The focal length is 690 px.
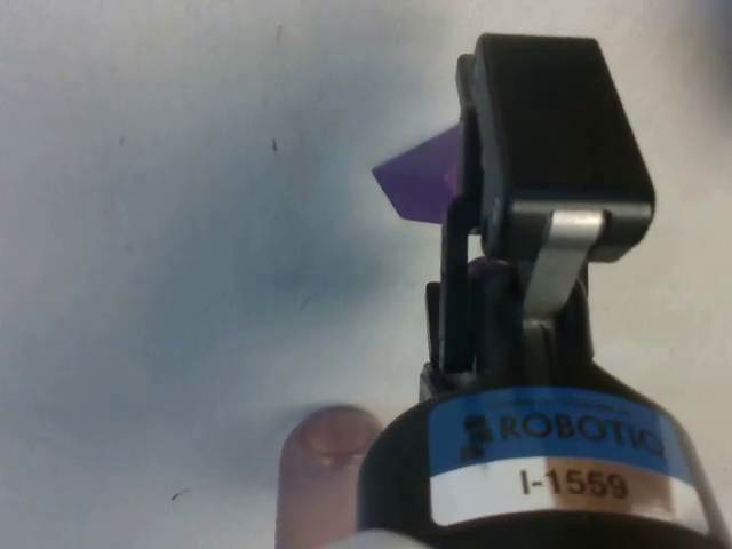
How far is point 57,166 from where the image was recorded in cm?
27.4

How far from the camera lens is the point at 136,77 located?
253 millimetres

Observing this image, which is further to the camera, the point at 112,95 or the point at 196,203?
the point at 196,203

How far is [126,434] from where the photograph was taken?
15.05 inches

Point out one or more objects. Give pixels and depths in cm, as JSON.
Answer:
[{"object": "block", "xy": [419, 178], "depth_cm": 26.6}]

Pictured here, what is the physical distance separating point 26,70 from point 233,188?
8.4 centimetres

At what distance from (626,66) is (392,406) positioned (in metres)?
0.21

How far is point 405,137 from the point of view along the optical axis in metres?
0.28

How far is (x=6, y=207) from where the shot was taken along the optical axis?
0.28 m

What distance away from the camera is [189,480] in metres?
0.41

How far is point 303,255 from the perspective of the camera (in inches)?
12.24

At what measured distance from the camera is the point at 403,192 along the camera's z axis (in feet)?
0.92

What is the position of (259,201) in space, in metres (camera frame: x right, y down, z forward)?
(-0.046, -0.035, 0.290)

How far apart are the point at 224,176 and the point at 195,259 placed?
45 millimetres

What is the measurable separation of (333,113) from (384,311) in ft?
0.35

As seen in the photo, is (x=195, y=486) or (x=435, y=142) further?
(x=195, y=486)

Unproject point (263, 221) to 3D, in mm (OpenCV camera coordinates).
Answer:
(-45, -28, 297)
